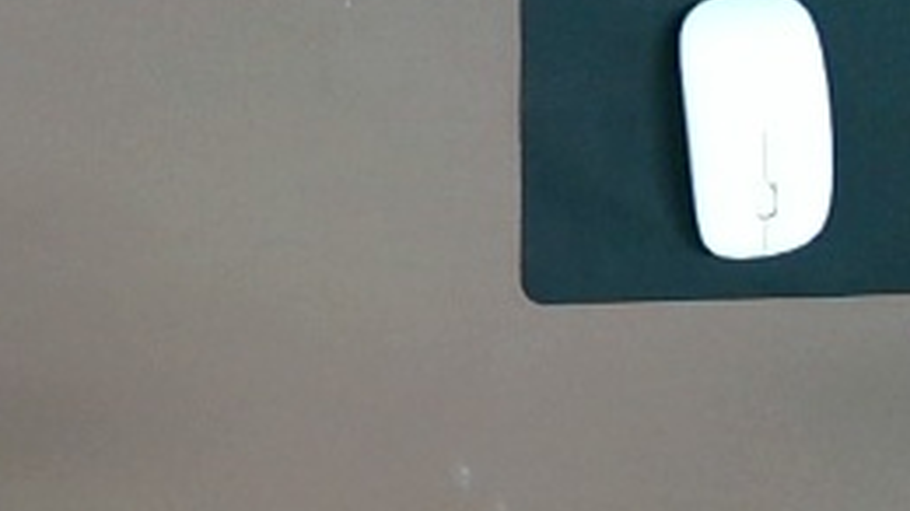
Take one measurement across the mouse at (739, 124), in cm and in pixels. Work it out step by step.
Actual size ≈ 5.9 cm
Endpoints: (686, 129), (828, 116)
Size in pixels = √((828 − 686)² + (129 − 116)²) = 143 px
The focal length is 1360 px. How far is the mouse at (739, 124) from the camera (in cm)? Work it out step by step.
Distance from the camera = focal length × actual size ÷ size in pixels = 1360 × 5.9 ÷ 143 = 56.1 cm
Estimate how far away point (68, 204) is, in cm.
58.0
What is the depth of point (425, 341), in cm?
58.9
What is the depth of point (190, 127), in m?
0.574
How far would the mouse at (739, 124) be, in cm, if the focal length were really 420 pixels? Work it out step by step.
Distance from the camera = focal length × actual size ÷ size in pixels = 420 × 5.9 ÷ 143 = 17.3 cm
